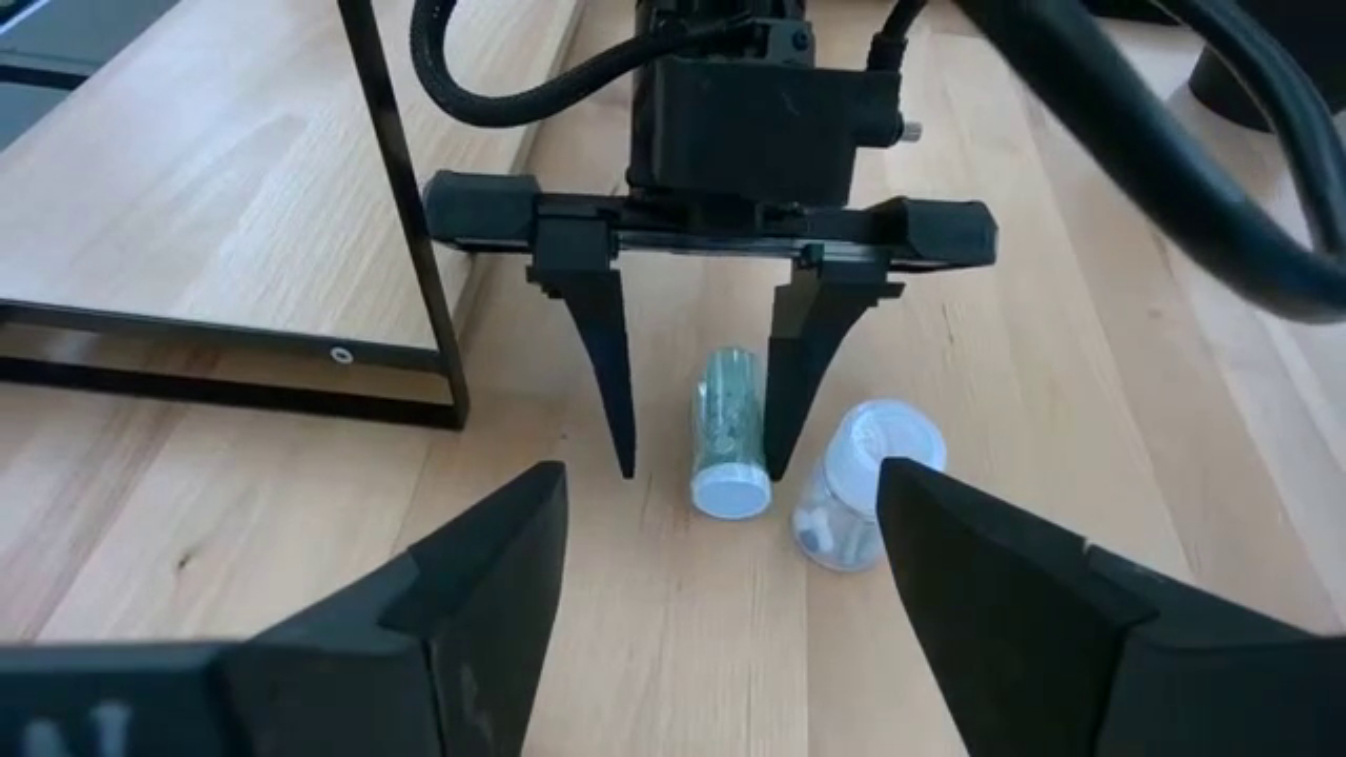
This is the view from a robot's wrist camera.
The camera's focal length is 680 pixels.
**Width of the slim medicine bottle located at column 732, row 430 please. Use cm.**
2.4 centimeters

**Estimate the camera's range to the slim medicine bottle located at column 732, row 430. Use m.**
0.239 meters

